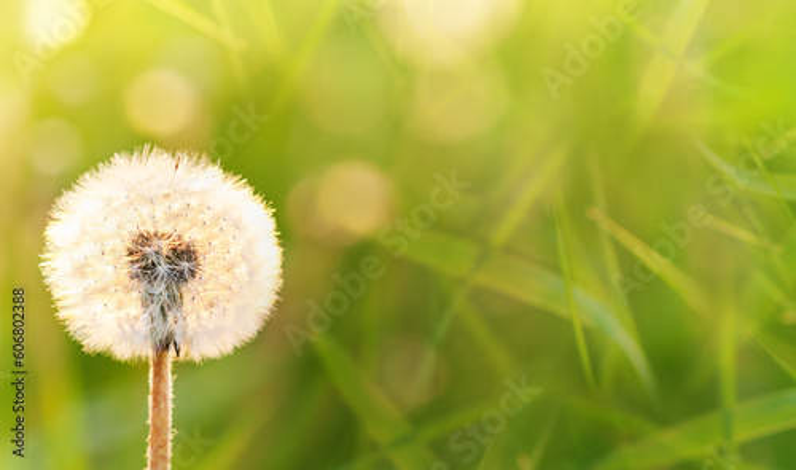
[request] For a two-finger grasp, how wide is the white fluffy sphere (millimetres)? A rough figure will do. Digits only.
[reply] 45
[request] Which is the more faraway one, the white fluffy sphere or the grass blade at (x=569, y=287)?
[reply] grass blade
